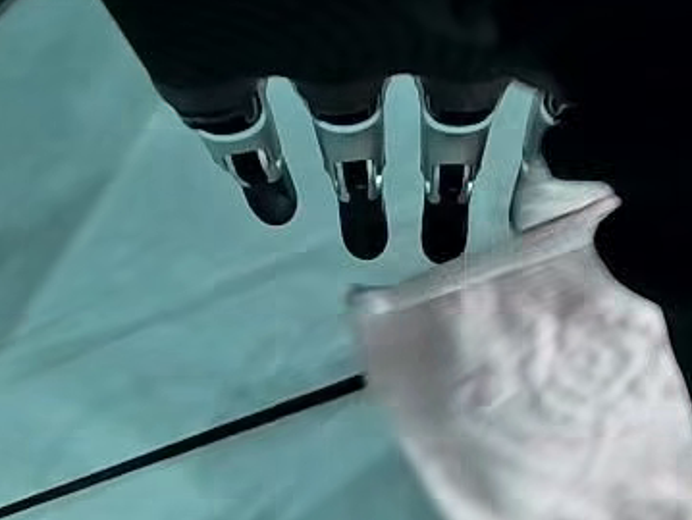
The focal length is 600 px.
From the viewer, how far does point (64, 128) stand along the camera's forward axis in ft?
1.144

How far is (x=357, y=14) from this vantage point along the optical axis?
69 mm

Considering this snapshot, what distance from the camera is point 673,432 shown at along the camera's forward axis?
0.188 meters

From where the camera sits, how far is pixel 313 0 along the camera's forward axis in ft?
0.226

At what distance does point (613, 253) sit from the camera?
69 millimetres

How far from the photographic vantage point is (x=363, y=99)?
4.28 inches

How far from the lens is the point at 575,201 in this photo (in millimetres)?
205

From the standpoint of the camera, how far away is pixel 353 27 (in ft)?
0.231
